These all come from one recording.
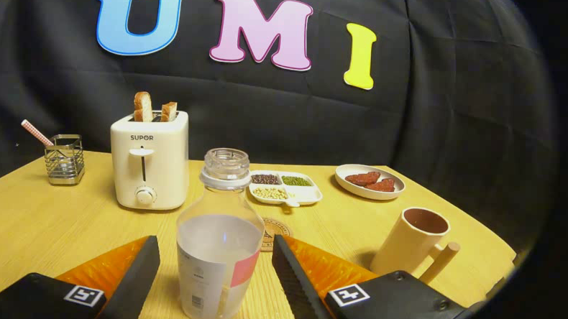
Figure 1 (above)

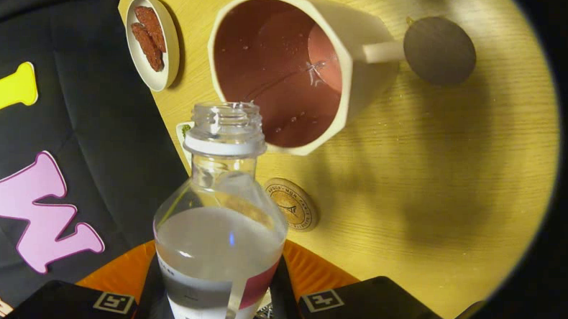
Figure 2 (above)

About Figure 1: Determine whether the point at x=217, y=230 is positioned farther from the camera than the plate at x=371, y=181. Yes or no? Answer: no
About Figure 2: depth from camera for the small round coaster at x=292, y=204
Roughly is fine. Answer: 304mm
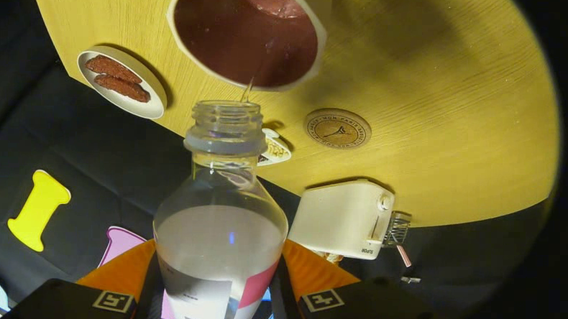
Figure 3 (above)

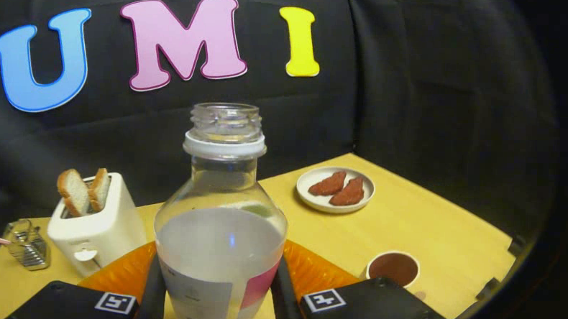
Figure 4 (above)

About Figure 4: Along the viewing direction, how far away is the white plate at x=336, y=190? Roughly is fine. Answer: 584mm
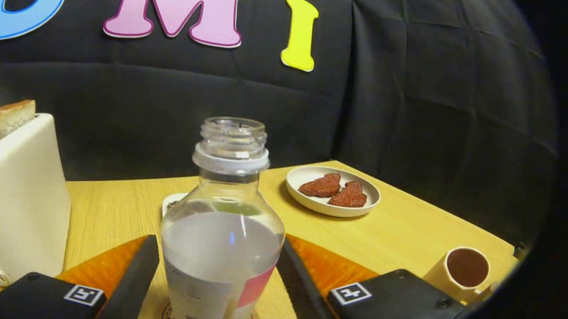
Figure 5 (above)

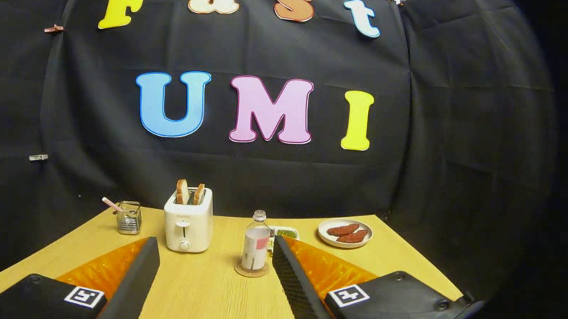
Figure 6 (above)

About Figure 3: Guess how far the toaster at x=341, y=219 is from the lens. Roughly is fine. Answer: 390mm
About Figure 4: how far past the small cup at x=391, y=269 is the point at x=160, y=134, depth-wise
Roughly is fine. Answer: 284mm
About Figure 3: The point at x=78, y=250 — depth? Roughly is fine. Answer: 438mm
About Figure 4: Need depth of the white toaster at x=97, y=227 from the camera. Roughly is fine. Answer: 213mm
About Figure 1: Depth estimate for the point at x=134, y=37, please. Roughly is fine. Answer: 487mm
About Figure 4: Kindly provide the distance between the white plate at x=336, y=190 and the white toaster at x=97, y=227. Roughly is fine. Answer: 516mm
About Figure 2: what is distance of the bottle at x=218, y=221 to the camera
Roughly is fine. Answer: 88mm
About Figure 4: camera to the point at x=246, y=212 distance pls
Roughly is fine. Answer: 94mm
